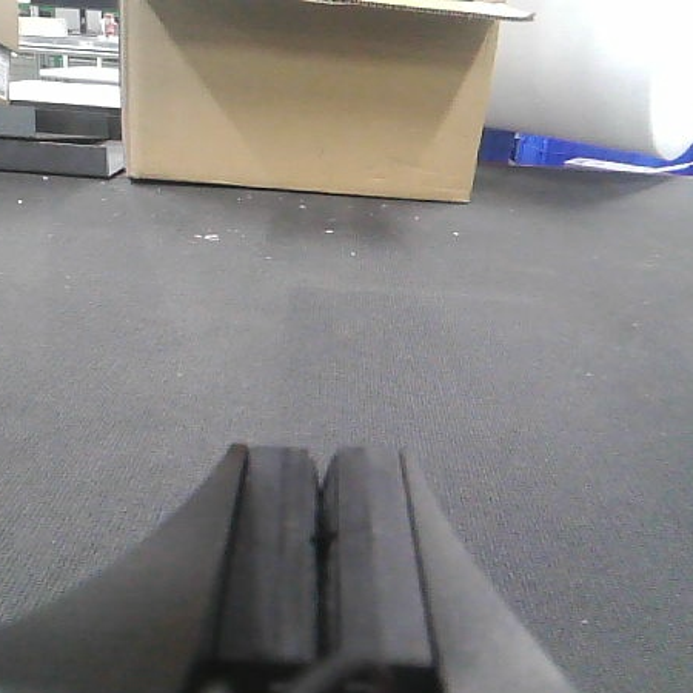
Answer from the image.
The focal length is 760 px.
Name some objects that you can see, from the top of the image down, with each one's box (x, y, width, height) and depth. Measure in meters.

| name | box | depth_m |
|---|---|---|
| brown cardboard box | [122, 0, 409, 202] | 0.915 |
| blue plastic crate | [477, 128, 39, 34] | 1.304 |

